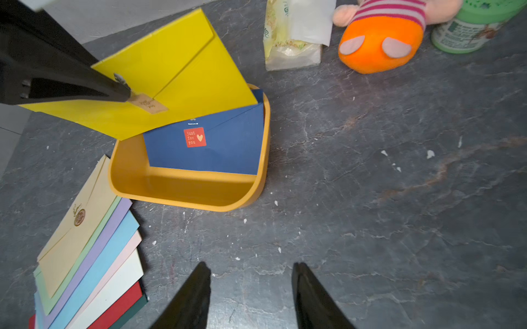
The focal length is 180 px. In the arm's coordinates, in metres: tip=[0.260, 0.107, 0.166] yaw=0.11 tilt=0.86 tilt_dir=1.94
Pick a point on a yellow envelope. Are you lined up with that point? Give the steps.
Yellow envelope: at (171, 74)
Where the gripper would land if it went straight down: (288, 251)
Gap right in the image ≈ -0.074 m
Gap up in the image ≈ 0.135 m
Image right, in the arm's axes = (cos(yaw), sin(yaw)) = (cos(0.11), sin(0.11)) = (0.994, 0.110)
Image up, in the arm's axes = (-sin(yaw), cos(yaw)) = (-0.110, 0.994)
Move = gap right · image right + gap up · image up = -0.074 · (0.994, 0.110) + 0.135 · (-0.110, 0.994) = (-0.088, 0.126) m
New position = tip + move = (0.260, 0.107) + (-0.088, 0.126) = (0.172, 0.233) m
Distance to move = √((-0.088)² + 0.126²) = 0.154 m
Lined up (within 0.02 m)? 0.154 ≥ 0.02, so no
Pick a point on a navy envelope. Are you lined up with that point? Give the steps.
Navy envelope: at (222, 154)
Where the gripper would land if it went straight down: (288, 251)
Gap right in the image ≈ -0.082 m
Gap up in the image ≈ 0.117 m
Image right, in the arm's axes = (cos(yaw), sin(yaw)) = (cos(0.11), sin(0.11)) = (0.994, 0.110)
Image up, in the arm's axes = (-sin(yaw), cos(yaw)) = (-0.110, 0.994)
Move = gap right · image right + gap up · image up = -0.082 · (0.994, 0.110) + 0.117 · (-0.110, 0.994) = (-0.094, 0.107) m
New position = tip + move = (0.260, 0.107) + (-0.094, 0.107) = (0.166, 0.214) m
Distance to move = √((-0.094)² + 0.107²) = 0.142 m
Lined up (within 0.02 m)? 0.142 ≥ 0.02, so no
